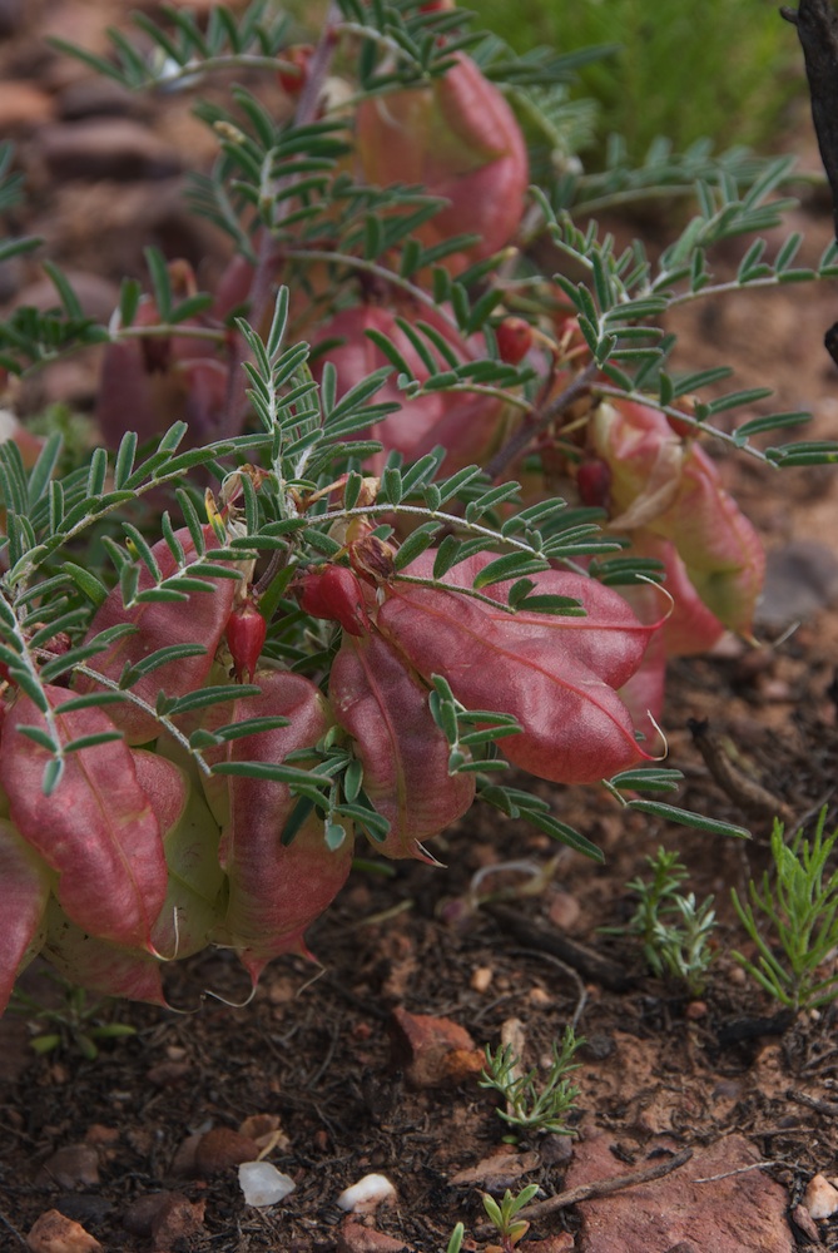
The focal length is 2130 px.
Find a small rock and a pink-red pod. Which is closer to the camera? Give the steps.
Small rock: pixel (105, 150), depth ~ 69.8 cm
Pink-red pod: pixel (259, 828), depth ~ 32.7 cm
Comparison: 32.7 < 69.8
Closer to the camera: pink-red pod
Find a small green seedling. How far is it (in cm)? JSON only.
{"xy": [673, 924], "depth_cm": 40.3}
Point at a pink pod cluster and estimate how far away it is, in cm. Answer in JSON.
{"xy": [680, 521], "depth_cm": 38.6}
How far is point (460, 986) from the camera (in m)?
0.394
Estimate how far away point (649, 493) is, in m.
0.382
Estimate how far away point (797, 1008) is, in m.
0.369
